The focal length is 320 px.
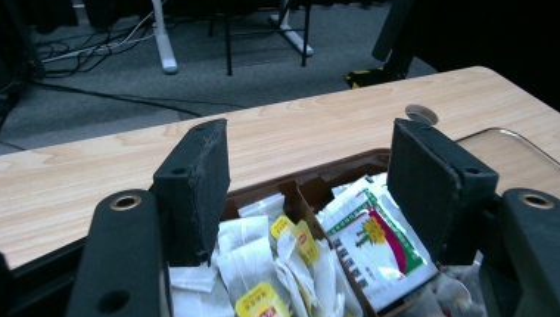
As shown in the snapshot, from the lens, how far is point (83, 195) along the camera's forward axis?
313 mm

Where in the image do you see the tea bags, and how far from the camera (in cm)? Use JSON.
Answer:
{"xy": [260, 286], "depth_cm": 22.0}

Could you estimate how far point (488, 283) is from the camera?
71 millimetres

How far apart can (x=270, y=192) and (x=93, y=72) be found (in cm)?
164.1

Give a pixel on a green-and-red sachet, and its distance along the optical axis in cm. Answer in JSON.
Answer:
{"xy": [373, 242], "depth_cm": 25.5}

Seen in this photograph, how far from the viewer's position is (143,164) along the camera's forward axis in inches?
13.68

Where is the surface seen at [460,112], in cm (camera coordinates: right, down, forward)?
(27.7, -7.0, 48.0)

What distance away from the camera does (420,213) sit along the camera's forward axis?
0.299ft

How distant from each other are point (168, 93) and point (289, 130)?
125.4cm

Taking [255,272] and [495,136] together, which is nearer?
[255,272]

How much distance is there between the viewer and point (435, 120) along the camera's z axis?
0.46 m

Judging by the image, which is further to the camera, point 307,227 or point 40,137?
point 40,137

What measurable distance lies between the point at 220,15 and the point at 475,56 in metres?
1.61

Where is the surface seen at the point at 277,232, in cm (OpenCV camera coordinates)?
(-0.2, 6.1, 26.7)

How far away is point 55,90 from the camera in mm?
1445

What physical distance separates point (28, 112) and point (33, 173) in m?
1.29

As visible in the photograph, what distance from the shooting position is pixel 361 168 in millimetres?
310

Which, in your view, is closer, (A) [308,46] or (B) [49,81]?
(B) [49,81]

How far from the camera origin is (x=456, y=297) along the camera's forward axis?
221 millimetres
